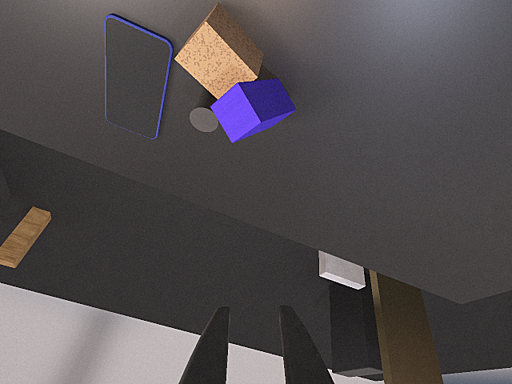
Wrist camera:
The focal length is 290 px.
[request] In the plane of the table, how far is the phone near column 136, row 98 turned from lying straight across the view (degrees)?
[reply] approximately 68 deg
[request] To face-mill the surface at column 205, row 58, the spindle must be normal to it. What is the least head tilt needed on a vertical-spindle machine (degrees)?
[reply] approximately 0 deg
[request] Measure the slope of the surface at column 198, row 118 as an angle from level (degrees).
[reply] approximately 0 deg
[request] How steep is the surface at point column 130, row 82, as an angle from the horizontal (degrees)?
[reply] approximately 0 deg
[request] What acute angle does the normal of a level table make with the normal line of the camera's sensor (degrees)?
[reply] approximately 50 deg
